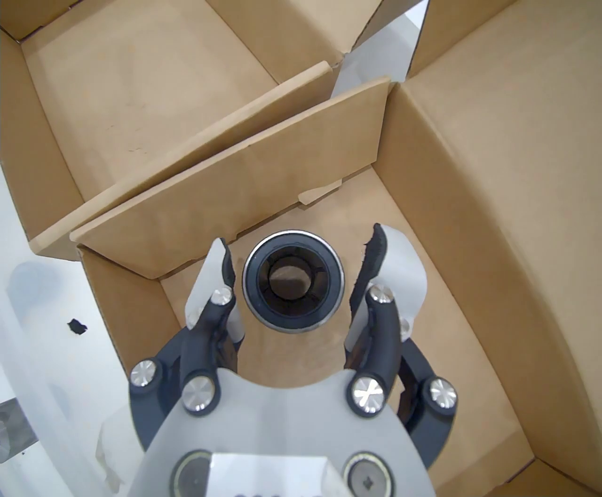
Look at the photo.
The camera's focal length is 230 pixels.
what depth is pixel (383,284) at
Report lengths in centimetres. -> 8.8 centimetres
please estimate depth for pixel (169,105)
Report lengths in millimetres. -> 195 millimetres
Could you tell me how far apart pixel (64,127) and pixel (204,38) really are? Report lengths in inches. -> 6.2 inches
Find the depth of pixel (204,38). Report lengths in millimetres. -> 204 millimetres
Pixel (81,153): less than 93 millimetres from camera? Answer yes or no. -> no
